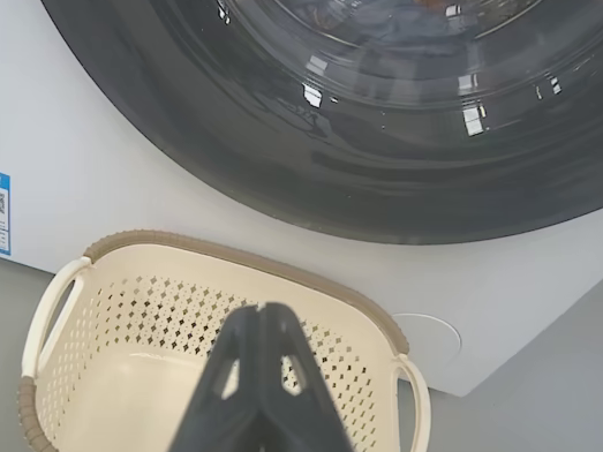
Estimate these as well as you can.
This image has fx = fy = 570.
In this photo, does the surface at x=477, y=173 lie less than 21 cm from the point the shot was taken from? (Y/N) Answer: N.
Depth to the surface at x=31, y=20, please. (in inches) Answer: About 14.3 in.
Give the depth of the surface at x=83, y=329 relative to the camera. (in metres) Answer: About 0.457 m.
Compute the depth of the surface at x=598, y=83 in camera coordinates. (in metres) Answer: About 0.349 m.
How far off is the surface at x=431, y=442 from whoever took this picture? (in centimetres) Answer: About 58.7 cm.
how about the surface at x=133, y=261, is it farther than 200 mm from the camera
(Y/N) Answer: Y.
